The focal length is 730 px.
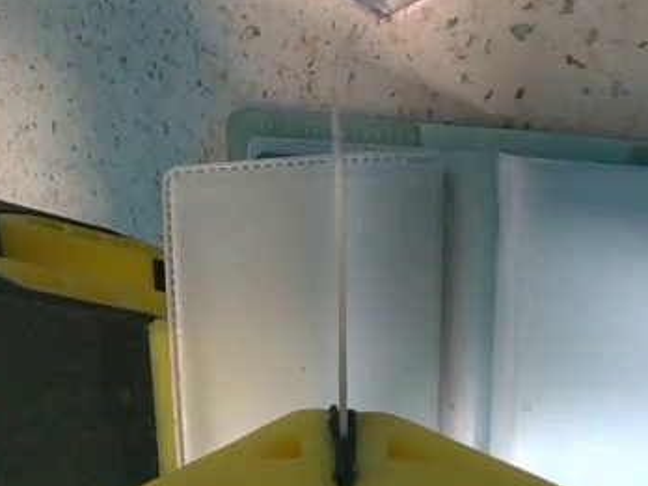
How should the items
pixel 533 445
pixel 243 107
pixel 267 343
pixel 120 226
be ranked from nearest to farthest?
pixel 267 343 < pixel 533 445 < pixel 243 107 < pixel 120 226

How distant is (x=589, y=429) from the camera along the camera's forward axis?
0.142 metres

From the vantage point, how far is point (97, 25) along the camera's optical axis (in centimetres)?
21.6

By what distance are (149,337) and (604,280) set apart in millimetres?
85

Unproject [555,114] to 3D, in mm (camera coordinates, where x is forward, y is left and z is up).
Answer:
(135, -44, 24)

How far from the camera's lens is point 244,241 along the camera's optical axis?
121mm

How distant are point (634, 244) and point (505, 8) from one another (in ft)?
0.164

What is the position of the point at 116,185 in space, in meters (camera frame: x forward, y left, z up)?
(0.229, 0.065, 0.018)

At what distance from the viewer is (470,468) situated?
0.076 m

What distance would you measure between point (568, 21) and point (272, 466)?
95 millimetres

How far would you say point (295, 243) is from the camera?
12.4 centimetres

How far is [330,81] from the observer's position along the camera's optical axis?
166 millimetres

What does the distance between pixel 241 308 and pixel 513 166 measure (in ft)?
0.195

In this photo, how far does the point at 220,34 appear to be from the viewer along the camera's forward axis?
0.605 feet

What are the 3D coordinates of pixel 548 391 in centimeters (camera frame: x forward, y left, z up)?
(14.8, -4.5, -3.0)

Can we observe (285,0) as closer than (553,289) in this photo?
No

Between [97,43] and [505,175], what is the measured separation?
137 millimetres

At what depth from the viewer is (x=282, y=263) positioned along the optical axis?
12.4 cm

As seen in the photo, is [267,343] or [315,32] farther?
[315,32]

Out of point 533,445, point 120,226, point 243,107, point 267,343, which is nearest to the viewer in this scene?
point 267,343

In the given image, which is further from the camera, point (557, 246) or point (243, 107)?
point (243, 107)

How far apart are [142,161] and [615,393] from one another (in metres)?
0.145

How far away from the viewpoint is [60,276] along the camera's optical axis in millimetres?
144
